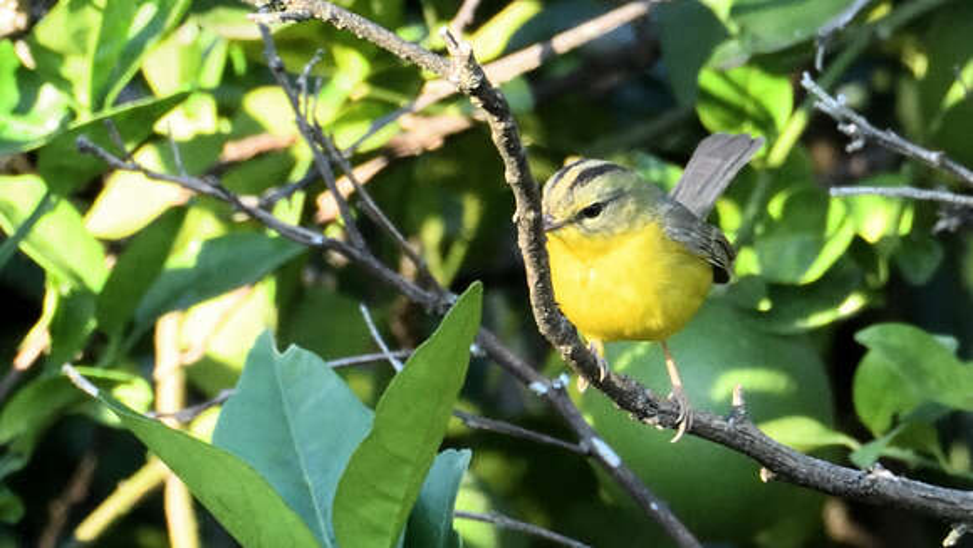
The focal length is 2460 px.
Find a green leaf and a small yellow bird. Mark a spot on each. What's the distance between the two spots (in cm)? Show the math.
Green leaf: at (213, 272), depth ≈ 75.7 cm
Small yellow bird: at (641, 248), depth ≈ 77.7 cm
Gap across the image ≈ 13.3 cm
Depth gap = 77.7 − 75.7 = 2.0 cm
Total distance = √(gap across the image² + depth gap²) = √(13.3² + 2.0²) = 13.4 cm
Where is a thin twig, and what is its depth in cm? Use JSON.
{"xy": [309, 134], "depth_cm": 72.0}
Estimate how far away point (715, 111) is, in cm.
80.3
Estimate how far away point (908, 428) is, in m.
0.73
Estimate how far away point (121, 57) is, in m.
0.75
